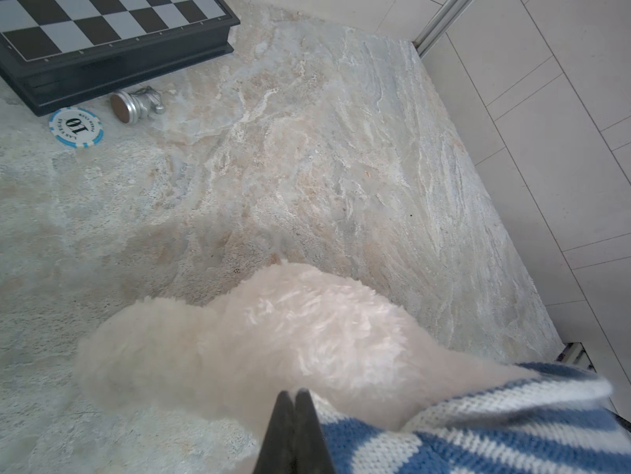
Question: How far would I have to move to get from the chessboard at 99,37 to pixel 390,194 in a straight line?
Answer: The real-world distance between the chessboard at 99,37 and pixel 390,194 is approximately 15.7 inches.

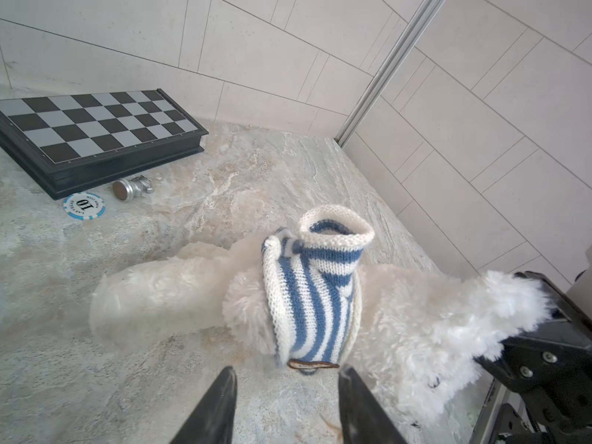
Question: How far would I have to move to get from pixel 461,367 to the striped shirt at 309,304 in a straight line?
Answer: The real-world distance between pixel 461,367 and the striped shirt at 309,304 is approximately 4.5 inches.

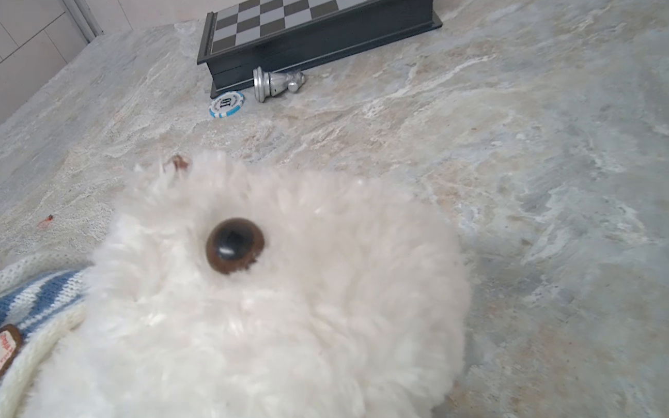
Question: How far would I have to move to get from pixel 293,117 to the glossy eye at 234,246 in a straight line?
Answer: The real-world distance between pixel 293,117 and the glossy eye at 234,246 is approximately 11.0 inches.

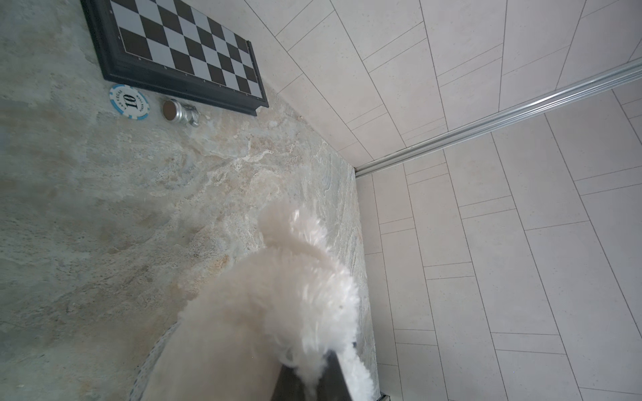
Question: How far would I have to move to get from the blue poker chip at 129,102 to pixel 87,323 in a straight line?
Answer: The real-world distance between the blue poker chip at 129,102 and pixel 87,323 is approximately 9.2 inches.

